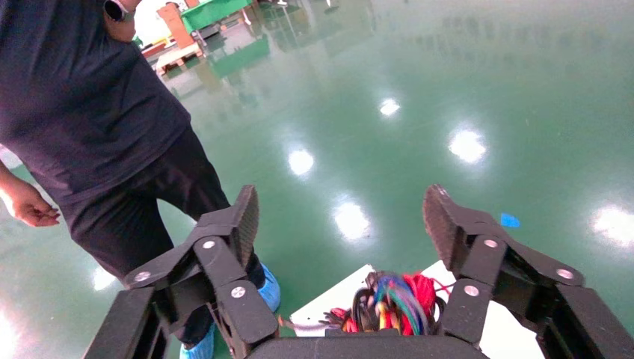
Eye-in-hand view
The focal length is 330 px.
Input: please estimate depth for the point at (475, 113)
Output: 2.233 metres
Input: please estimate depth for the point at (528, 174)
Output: 1.720 metres
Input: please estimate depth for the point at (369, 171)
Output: 2.141 metres
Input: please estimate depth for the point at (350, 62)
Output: 3.510 metres
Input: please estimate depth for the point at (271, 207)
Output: 2.178 metres
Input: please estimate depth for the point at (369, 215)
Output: 1.866 metres
